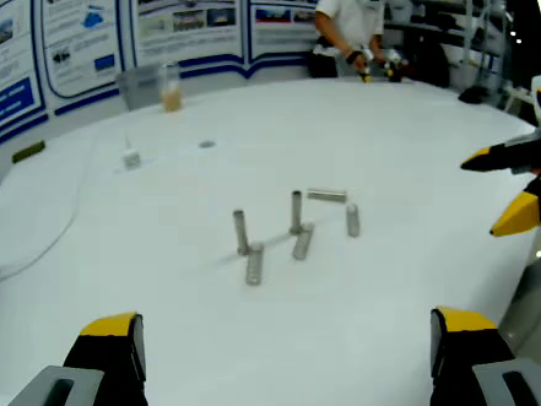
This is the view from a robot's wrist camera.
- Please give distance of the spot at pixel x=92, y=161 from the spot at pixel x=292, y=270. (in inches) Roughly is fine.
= 23
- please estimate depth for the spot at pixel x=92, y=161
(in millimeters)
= 546
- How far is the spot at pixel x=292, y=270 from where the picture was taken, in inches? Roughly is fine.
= 11
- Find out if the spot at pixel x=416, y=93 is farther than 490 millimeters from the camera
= yes
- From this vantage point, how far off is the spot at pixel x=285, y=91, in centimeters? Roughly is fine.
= 101
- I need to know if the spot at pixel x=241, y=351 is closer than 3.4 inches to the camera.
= no
